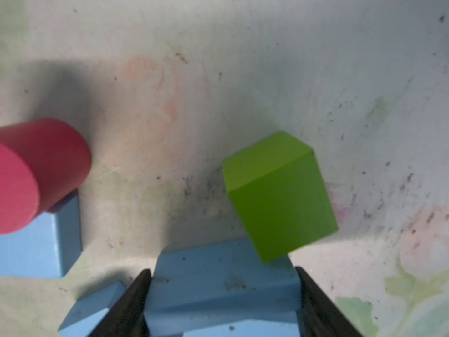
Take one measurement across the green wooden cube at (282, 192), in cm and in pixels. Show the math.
Real span ~ 2.9 cm
Opposite edges: (237, 213), (321, 175)
Apparent span = sqrt((321 - 237)**2 + (213 - 175)**2) = 92 px
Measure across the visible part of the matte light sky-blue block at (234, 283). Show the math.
Real span ~ 5.7 cm
Opposite edges: (148, 292), (298, 278)
Apparent span = sqrt((298 - 148)**2 + (292 - 278)**2) = 151 px
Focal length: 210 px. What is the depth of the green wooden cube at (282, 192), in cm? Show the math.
Distance = focal length * real span / apparent span = 210 * 2.9 / 92 = 6.6 cm
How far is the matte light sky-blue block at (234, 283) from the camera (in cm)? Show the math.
Distance = focal length * real span / apparent span = 210 * 5.7 / 151 = 7.9 cm
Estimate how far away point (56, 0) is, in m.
0.07
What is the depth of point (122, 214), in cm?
9.8
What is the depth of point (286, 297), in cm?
7.6
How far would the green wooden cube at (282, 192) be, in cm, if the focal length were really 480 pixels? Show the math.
Distance = focal length * real span / apparent span = 480 * 2.9 / 92 = 15.1 cm
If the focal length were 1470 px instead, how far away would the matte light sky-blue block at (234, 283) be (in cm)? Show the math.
Distance = focal length * real span / apparent span = 1470 * 5.7 / 151 = 55.5 cm
